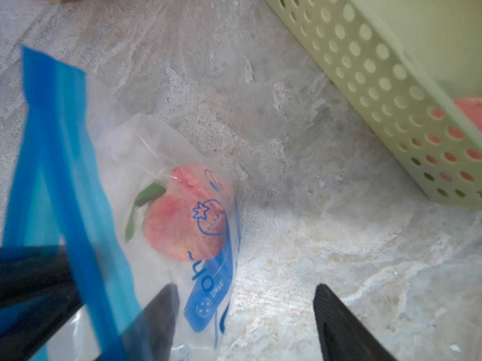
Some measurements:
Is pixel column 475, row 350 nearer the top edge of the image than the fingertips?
no
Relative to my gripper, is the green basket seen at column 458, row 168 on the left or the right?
right
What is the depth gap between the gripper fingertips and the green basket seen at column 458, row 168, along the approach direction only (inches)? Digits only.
2
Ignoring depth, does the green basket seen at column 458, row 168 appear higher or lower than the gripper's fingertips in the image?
higher
